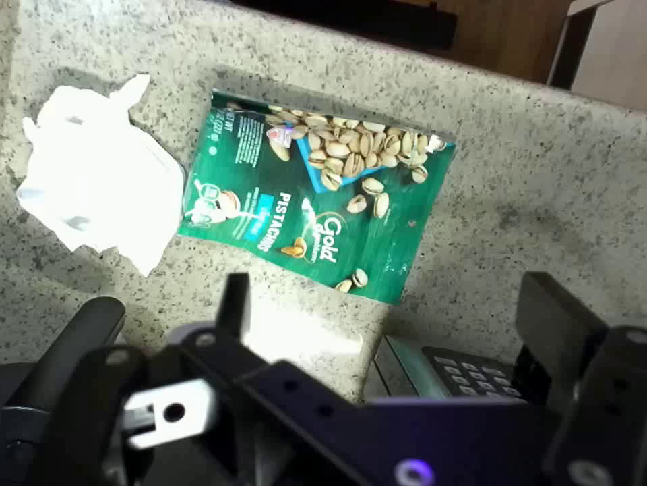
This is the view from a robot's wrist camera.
Estimate depth: the counter at (x=534, y=169). (in cm) Roughly is fine. 43 centimeters
Estimate depth: the point at (x=352, y=197). (in cm) Roughly is fine. 40 centimeters
Estimate depth: the point at (x=483, y=320). (in cm) Roughly is fine. 46 centimeters
